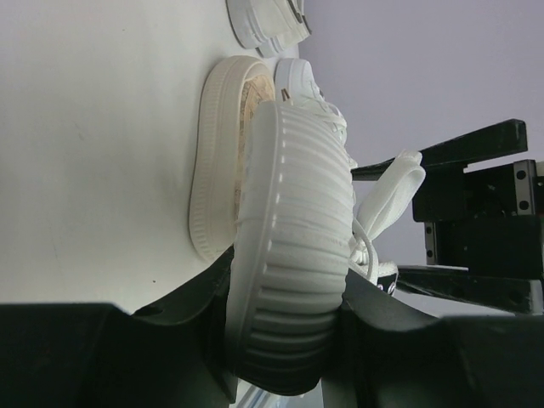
In this image, the depth of pixel [451, 241] is roughly 256 mm.
From the camera's viewpoint, the closer of pixel [369, 48] and pixel [162, 63] is pixel [162, 63].
The 3D distance between pixel [144, 53] and pixel [369, 48] comes to 662 mm.
In the real scene, pixel [370, 140] and pixel [162, 63] are separated by 603 mm, point to point.
The camera sees pixel [370, 140] at a depth of 798 mm.
From the lens, pixel [19, 260] is about 167 mm away.
The depth at pixel [76, 206] is 201 mm.
By my estimate, pixel [144, 53] is 270 mm from the camera.
